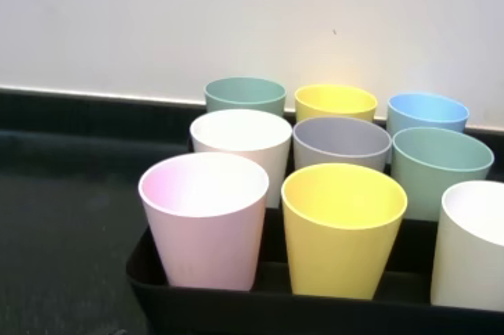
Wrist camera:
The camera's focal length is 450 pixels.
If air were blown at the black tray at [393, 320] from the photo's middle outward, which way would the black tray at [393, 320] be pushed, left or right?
right
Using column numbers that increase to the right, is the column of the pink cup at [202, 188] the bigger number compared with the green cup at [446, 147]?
no
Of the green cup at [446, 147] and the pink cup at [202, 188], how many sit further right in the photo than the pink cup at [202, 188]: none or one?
one
